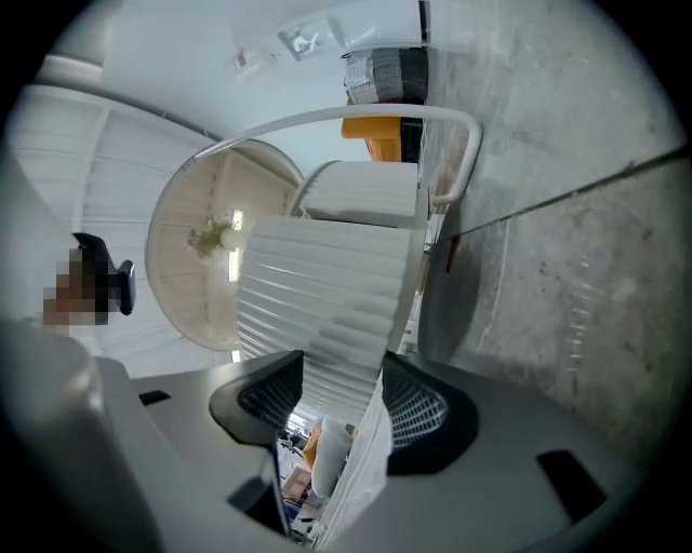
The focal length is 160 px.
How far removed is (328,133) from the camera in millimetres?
1774

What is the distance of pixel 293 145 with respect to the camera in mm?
2134

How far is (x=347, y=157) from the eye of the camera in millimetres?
2314

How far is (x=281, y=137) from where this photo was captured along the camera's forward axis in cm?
194.1

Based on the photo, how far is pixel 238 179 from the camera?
2276 mm
